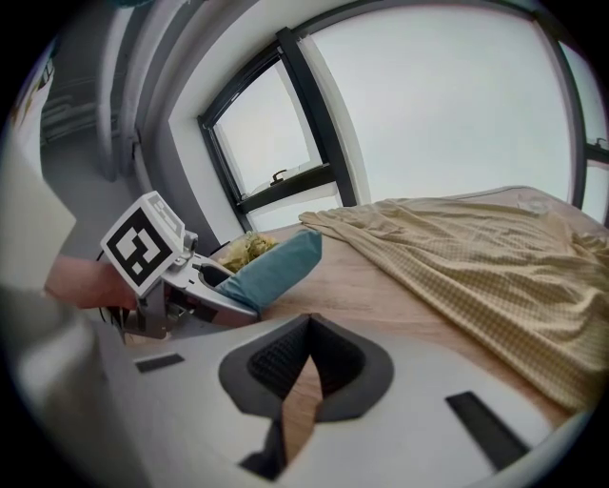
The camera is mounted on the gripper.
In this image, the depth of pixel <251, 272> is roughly 17.8 centimetres.
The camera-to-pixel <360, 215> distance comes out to 35.3 centimetres.
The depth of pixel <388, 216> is 31.6 centimetres.
